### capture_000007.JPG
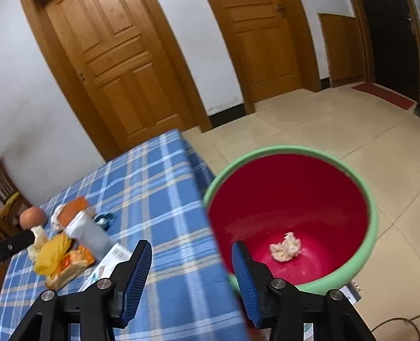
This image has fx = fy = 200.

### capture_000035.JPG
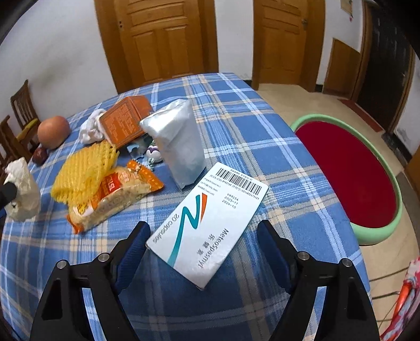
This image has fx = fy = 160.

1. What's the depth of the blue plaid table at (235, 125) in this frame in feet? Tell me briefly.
Roughly 0.7 feet.
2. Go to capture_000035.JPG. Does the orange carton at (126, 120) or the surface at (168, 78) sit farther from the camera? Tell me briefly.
That's the surface at (168, 78).
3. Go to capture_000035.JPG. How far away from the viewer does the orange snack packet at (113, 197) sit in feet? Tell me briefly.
That's 0.4 feet.
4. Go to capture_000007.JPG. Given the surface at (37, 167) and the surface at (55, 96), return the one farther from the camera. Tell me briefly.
It would be the surface at (37, 167).
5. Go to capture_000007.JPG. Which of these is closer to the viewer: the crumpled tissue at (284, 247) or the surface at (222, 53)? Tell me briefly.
The crumpled tissue at (284, 247).
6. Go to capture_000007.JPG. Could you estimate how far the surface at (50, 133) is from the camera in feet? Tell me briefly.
Its depth is about 4.3 feet.
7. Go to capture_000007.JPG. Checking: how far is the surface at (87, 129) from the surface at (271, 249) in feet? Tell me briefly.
Somewhere around 5.3 feet.
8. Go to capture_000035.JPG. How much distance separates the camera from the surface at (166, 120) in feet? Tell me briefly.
Close to 0.3 feet.
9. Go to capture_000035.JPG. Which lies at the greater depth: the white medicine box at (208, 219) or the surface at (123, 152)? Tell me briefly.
The more distant is the surface at (123, 152).
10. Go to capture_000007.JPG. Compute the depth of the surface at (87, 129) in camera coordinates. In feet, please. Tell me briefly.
Roughly 4.7 feet from the viewpoint.
